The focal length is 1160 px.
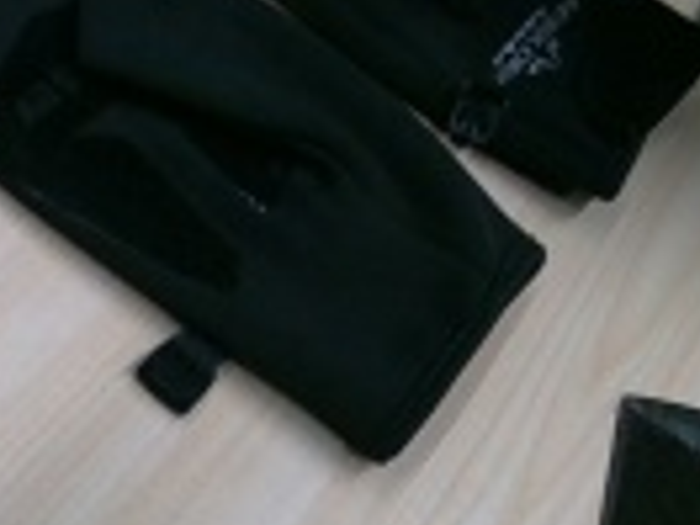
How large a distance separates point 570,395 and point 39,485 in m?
0.137

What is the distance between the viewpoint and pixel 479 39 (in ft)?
1.114

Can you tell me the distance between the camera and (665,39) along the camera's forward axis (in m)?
0.368

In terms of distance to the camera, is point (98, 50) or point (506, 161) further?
point (506, 161)

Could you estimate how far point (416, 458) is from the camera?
0.830 ft

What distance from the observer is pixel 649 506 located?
98 mm

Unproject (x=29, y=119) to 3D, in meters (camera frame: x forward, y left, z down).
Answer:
(0.243, 0.069, -0.031)

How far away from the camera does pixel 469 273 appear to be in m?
0.267

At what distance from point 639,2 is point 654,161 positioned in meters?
0.048

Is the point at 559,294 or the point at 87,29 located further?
the point at 559,294

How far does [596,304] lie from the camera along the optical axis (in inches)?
12.32

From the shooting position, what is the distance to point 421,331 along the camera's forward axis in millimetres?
252

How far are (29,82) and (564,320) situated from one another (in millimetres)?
144

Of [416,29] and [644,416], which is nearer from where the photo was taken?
[644,416]

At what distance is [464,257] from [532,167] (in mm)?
64

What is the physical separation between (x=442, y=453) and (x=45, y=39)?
127 millimetres

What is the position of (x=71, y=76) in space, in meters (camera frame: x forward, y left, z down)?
(0.257, 0.062, -0.042)

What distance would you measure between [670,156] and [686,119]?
0.022m

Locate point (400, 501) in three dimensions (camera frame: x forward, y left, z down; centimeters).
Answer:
(24.4, -1.0, 5.0)

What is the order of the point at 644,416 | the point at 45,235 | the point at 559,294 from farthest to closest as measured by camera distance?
the point at 559,294, the point at 45,235, the point at 644,416

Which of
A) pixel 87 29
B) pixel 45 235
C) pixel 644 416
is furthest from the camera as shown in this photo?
pixel 87 29

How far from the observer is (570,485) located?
0.271m

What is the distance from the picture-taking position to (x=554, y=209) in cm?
32.7
